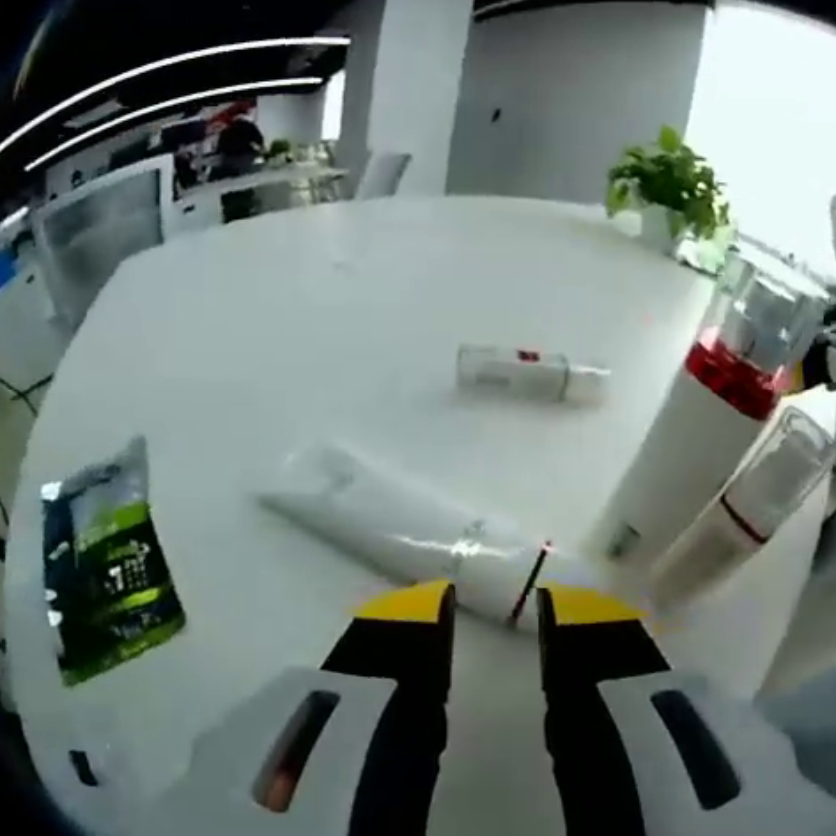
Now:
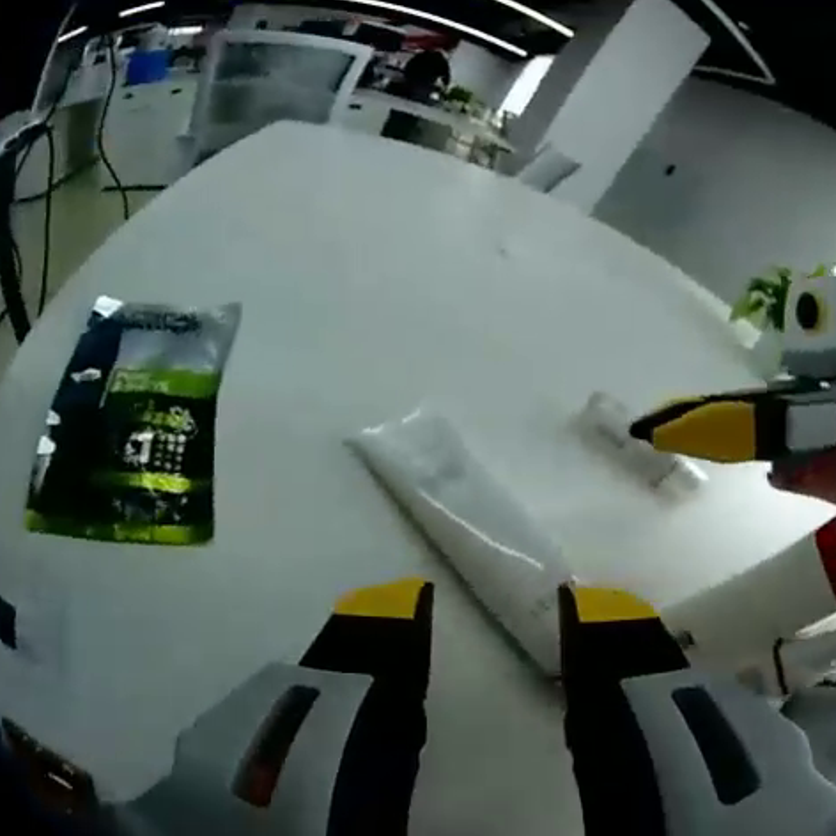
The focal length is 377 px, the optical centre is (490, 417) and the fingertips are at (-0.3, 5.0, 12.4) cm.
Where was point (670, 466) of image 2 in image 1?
[564, 376]
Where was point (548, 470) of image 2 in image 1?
[443, 438]
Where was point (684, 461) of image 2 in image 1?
[577, 367]
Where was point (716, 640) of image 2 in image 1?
[660, 512]
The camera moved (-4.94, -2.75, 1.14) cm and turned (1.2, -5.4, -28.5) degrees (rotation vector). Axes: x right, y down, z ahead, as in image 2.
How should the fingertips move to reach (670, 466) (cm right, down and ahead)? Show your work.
In image 1: (564, 376)
Lens distortion: too large to triangulate
Depth ≈ 25.8 cm
Right of the camera ≈ 13.5 cm
Down from the camera ≈ 3.7 cm
From the fingertips = (right, down, depth) − fingertips = (13.5, 3.7, 25.8) − (-0.3, 5.0, 12.4) = (13.8, -1.3, 13.4) cm
Between the fingers? no
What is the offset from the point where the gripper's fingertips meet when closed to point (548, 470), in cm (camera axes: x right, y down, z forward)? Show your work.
In image 1: (443, 438)
Lens distortion: small
With the camera's turn undone = (443, 438) rotated by (-1.2, 5.4, 28.5) degrees = (471, 429)
Parallax in x = 471 − 548 = -77 px
Pixels from centre = 471 − 490 = -19 px
Depth = (focal length × move right − pixels from centre × move ahead) ÷ parallax = (377 × (-4.94) − (-19) × 1.14) ÷ (-77) = (-1862.38 − (-21.66)) ÷ (-77) = -1840.72 ÷ (-77) = 23.9 cm
Right of the camera = (x − centre x) × depth ÷ focal length = (548 − 490) × 23.9 ÷ 377 = 3.7 cm
Down from the camera = (y − centre y) × depth ÷ focal length = (470 − 417) × 23.9 ÷ 377 = 3.4 cm
From the fingertips = (right, down, depth) − fingertips = (3.7, 3.4, 23.9) − (-0.3, 5.0, 12.4) = (4.0, -1.6, 11.5) cm
Between the fingers? no
